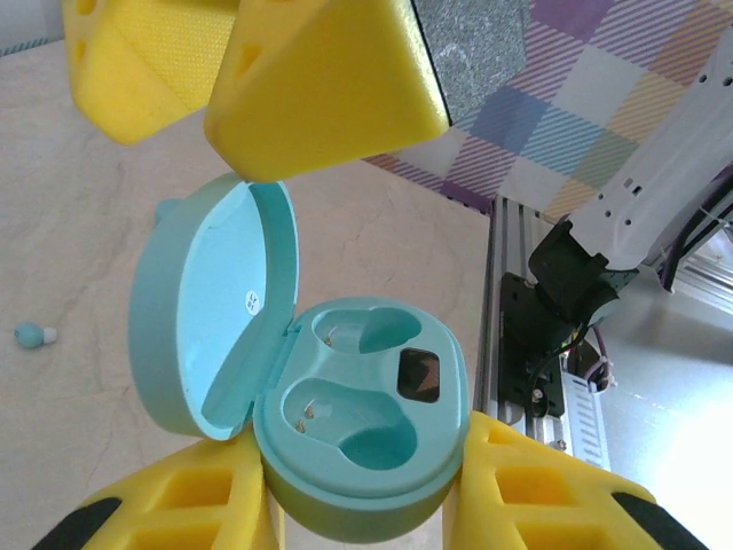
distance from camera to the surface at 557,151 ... 696 mm
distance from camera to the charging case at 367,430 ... 81 mm
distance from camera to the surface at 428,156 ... 751 mm
